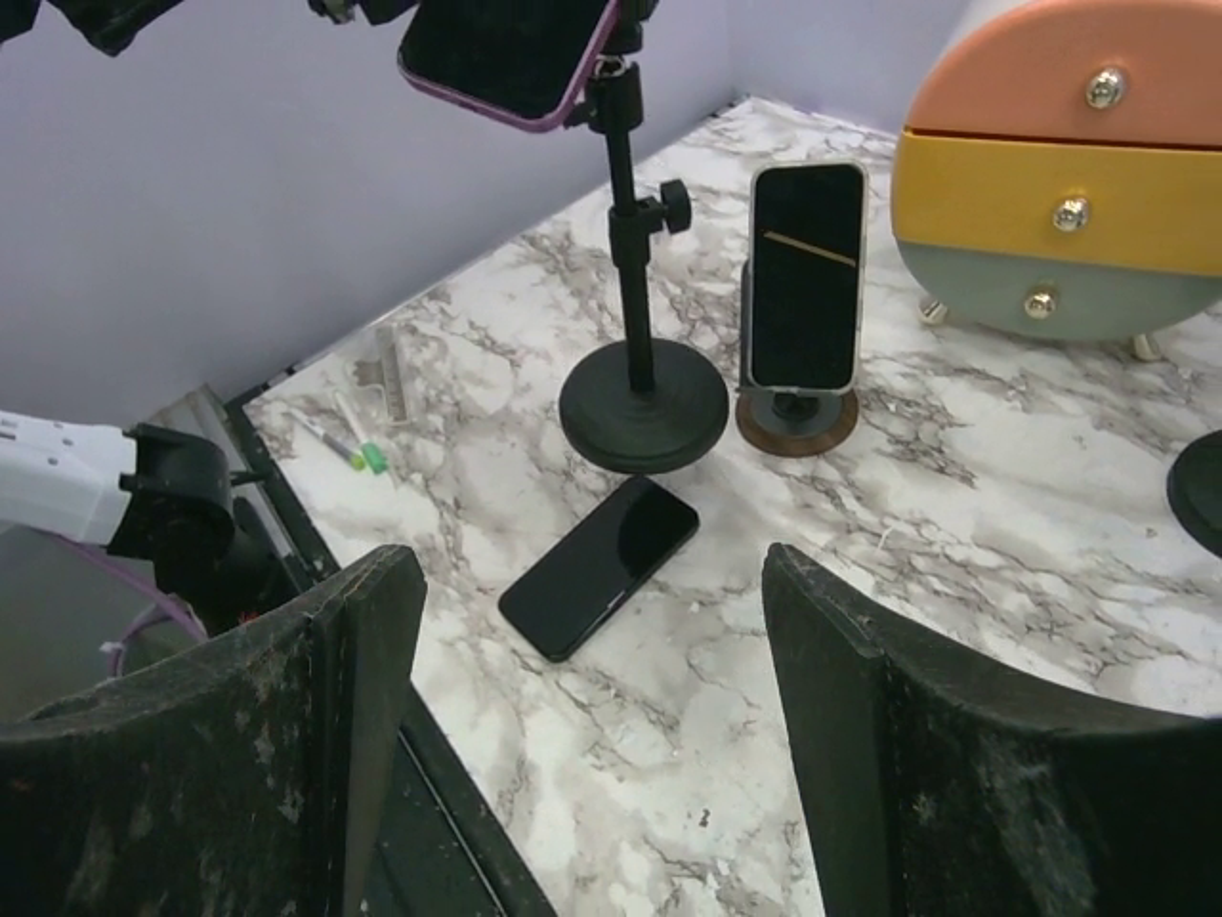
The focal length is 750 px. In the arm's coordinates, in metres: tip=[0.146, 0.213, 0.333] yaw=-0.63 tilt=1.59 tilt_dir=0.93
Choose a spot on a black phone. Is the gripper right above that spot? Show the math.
Black phone: pixel (566, 597)
Where the gripper would land: (728, 904)
Gap right in the image ≈ -0.090 m
Gap up in the image ≈ 0.190 m
Image right, in the arm's axes = (cos(yaw), sin(yaw)) = (cos(-0.63), sin(-0.63)) = (0.808, -0.589)
Image up, in the arm's axes = (-sin(yaw), cos(yaw)) = (0.589, 0.808)
Move = gap right * image right + gap up * image up = -0.090 * (0.808, -0.589) + 0.190 * (0.589, 0.808) = (0.039, 0.207) m
Target = tip + move = (0.146, 0.213) + (0.039, 0.207) = (0.185, 0.420) m
Distance to move = sqrt(0.039^2 + 0.207^2) = 0.211 m
Lined up (within 0.02 m)? 0.211 >= 0.02, so no
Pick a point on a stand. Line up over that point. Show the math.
Stand: pixel (652, 421)
Where the gripper would land: (728, 904)
Gap right in the image ≈ -0.012 m
Gap up in the image ≈ 0.245 m
Image right, in the arm's axes = (cos(yaw), sin(yaw)) = (cos(-0.63), sin(-0.63)) = (0.808, -0.589)
Image up, in the arm's axes = (-sin(yaw), cos(yaw)) = (0.589, 0.808)
Move = gap right * image right + gap up * image up = -0.012 * (0.808, -0.589) + 0.245 * (0.589, 0.808) = (0.135, 0.205) m
Target = tip + move = (0.146, 0.213) + (0.135, 0.205) = (0.281, 0.418) m
Distance to move = sqrt(0.135^2 + 0.205^2) = 0.245 m
Lined up to begin with (within 0.02 m)? 0.245 >= 0.02, so no
